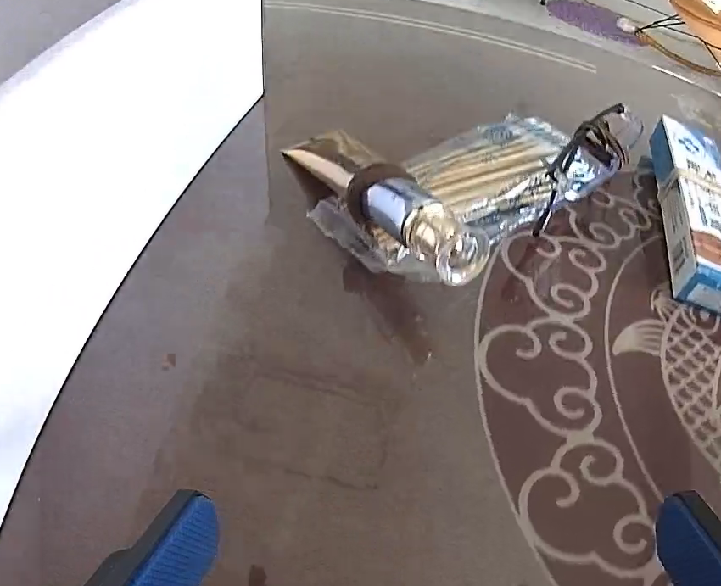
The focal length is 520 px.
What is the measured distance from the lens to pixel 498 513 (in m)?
0.152

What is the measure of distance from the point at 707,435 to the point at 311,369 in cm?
15.9

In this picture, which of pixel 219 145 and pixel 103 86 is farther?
pixel 219 145

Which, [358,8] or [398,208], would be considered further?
[358,8]

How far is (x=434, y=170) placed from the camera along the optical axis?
0.769 feet

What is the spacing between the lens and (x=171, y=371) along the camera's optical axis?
183mm

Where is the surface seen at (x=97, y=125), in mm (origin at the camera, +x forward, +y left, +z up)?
(164, 95, 61)

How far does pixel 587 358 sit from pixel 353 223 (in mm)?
112

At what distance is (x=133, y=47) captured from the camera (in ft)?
0.552

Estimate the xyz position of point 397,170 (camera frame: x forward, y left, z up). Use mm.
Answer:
(207, -14, 50)

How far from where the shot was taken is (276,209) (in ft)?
0.787

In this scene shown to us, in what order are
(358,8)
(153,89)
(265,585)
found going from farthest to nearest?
(358,8) → (153,89) → (265,585)

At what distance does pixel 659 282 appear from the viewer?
0.732ft

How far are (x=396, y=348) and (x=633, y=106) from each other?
29.7 centimetres

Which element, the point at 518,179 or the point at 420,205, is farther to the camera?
the point at 518,179

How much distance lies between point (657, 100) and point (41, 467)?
0.468 meters

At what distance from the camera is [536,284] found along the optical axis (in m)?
0.216

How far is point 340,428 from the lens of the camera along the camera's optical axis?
0.560 ft

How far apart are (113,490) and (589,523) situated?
0.526ft

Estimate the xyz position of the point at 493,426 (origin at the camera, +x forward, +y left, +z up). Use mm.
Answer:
(173, -46, -46)

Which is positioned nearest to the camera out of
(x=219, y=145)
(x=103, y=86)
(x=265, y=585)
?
(x=265, y=585)

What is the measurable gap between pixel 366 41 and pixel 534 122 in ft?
0.595

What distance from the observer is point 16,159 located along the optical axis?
5.03 inches
